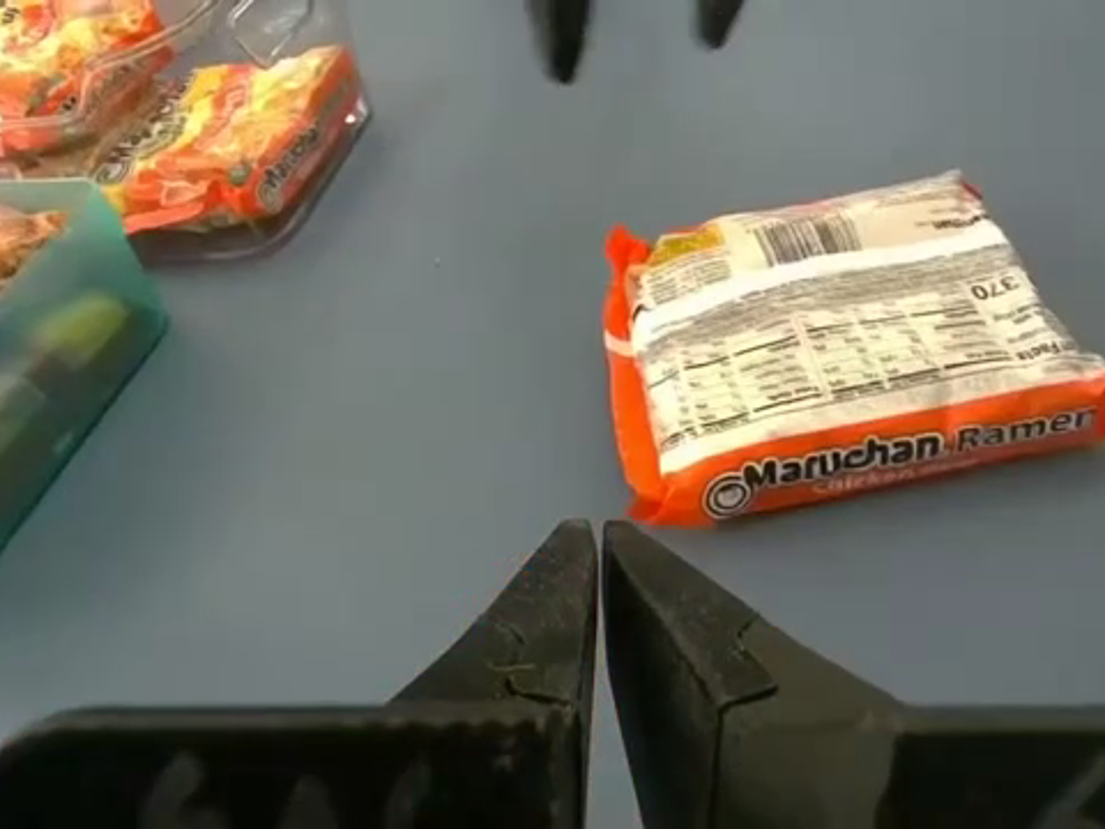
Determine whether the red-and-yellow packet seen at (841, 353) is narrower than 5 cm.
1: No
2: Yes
1
